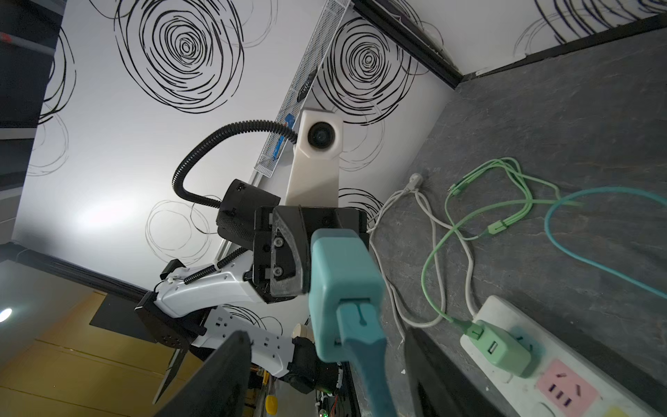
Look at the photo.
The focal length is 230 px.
Which direction should the gripper move sideways to give the white power strip a wide berth?
Left

Name the horizontal side of the gripper, as seen in the picture, where the plug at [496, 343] is.
Right

